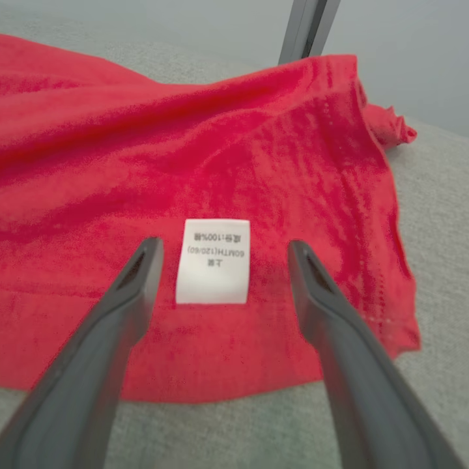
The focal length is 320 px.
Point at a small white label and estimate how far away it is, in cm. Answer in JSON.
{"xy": [208, 232], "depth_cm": 11.7}
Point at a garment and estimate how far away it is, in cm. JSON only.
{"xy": [11, 158], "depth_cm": 12.5}
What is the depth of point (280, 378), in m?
0.107
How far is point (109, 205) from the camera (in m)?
0.129
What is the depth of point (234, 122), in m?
0.147
